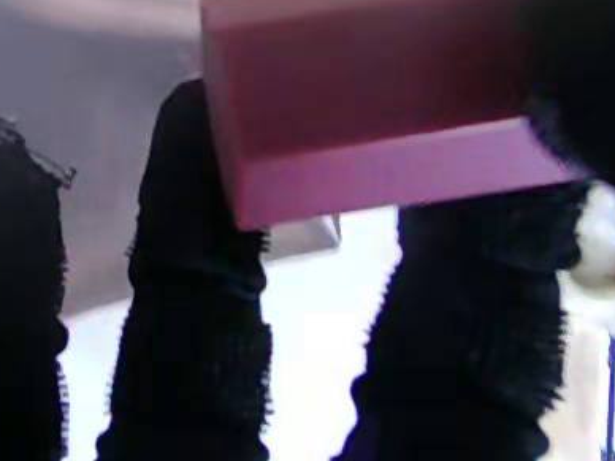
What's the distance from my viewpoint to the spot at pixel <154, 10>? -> approx. 61.8 cm
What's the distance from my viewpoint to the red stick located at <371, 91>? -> approx. 9.5 cm
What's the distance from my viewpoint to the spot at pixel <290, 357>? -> approx. 74.0 cm
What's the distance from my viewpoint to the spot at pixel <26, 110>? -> approx. 50.4 cm
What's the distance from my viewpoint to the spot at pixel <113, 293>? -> approx. 55.6 cm
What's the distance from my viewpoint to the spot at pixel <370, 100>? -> approx. 9.5 cm
